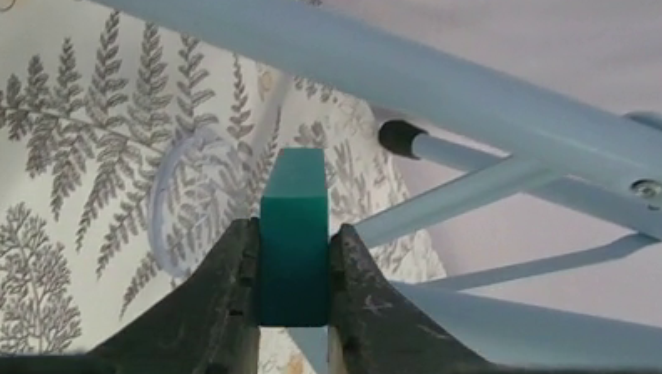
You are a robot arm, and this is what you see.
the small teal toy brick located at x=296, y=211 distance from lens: 13.7 centimetres
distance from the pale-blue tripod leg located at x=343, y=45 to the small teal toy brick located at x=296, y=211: 3.2 centimetres
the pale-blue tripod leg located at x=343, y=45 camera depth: 12.9 centimetres
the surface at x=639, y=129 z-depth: 13.1 centimetres
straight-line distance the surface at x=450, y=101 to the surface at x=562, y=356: 11.0 centimetres
